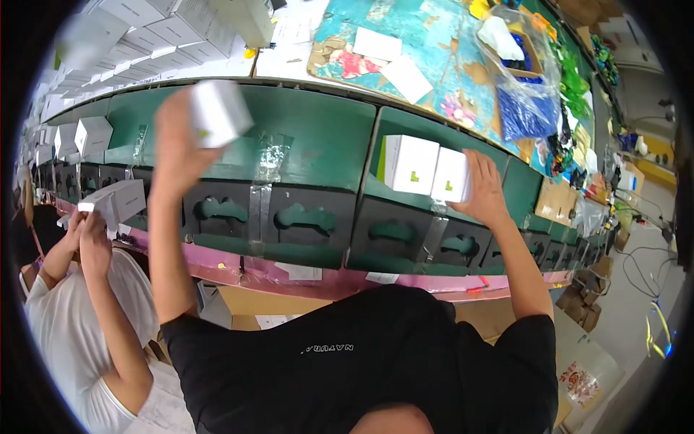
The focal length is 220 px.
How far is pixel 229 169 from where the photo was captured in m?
0.44

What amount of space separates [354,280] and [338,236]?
240 mm

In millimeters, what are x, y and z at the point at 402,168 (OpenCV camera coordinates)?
(84, -78, 368)

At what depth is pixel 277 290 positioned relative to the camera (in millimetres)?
652

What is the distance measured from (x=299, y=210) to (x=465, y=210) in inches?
13.85

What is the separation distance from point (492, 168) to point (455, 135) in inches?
5.90

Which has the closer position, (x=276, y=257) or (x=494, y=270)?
(x=276, y=257)

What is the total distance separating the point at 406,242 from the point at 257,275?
0.45m

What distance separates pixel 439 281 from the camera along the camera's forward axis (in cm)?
73.1

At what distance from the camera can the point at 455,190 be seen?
1.299 feet

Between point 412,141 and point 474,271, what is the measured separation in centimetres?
46.6

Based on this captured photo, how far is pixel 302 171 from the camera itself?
18.06 inches

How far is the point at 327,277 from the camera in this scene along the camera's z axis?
2.146 feet

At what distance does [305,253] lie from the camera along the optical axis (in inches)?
19.21

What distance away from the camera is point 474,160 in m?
0.37

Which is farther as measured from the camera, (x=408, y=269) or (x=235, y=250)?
(x=408, y=269)

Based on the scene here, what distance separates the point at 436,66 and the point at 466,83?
0.287 ft

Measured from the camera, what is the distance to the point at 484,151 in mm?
487

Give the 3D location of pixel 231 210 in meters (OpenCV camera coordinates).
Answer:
(-0.269, -0.009, 0.438)

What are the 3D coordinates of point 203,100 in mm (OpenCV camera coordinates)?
(-200, -152, 219)

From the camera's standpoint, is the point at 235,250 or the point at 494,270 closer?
the point at 235,250
